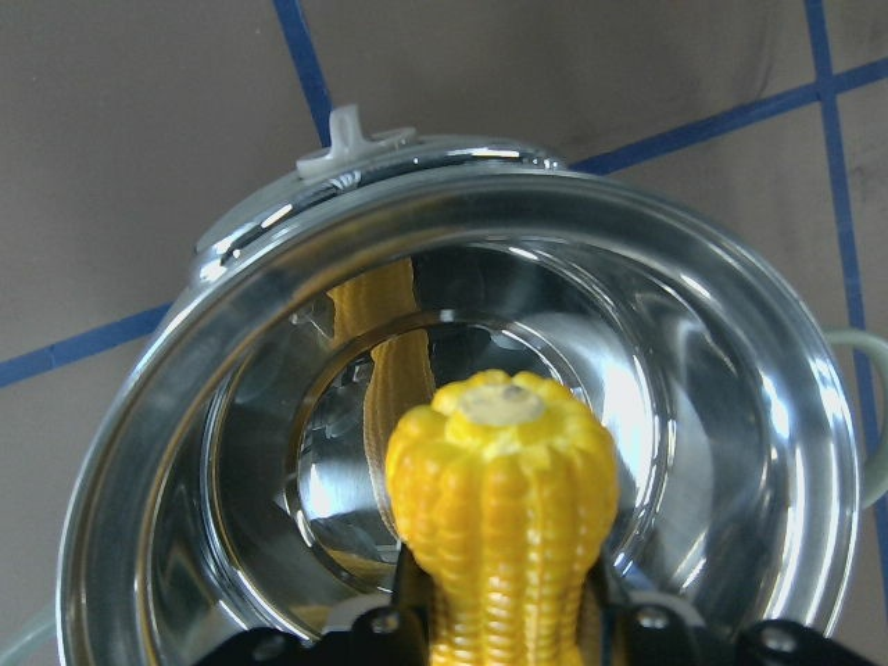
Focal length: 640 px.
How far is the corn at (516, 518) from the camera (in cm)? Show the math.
Physical span ≈ 4.5 cm
Edges: (394, 518), (613, 518)
Apparent span = 613 - 394 = 219 px
Distance from the camera = focal length * physical span / apparent span = 640 * 4.5 / 219 = 13.2 cm
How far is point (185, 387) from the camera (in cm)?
16.0
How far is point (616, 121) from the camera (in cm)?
29.9
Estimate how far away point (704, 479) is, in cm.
24.6
